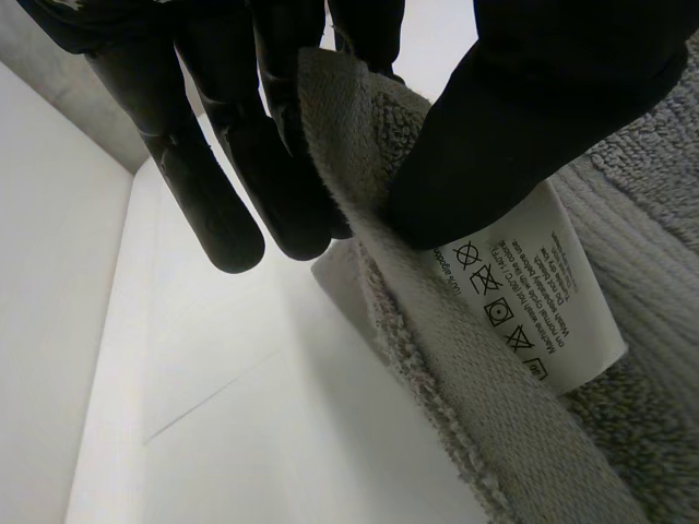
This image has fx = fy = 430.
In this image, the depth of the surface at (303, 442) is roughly 0.204 meters.
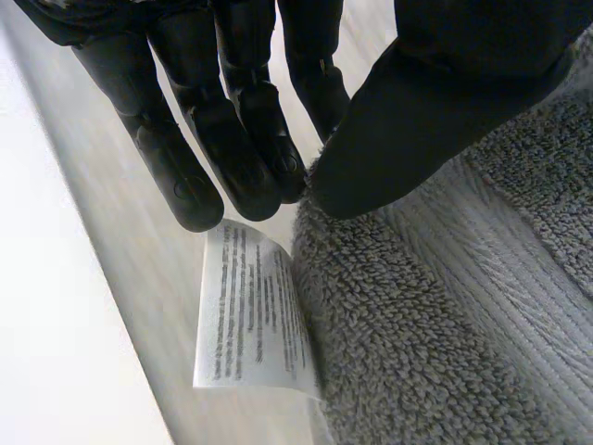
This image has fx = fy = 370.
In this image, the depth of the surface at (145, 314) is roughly 0.592 meters.
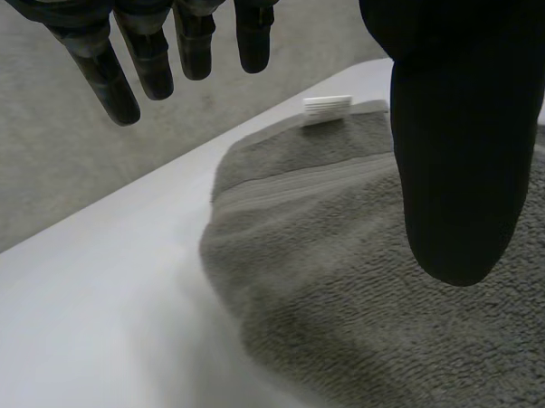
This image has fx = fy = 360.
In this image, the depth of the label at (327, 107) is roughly 0.335 meters.
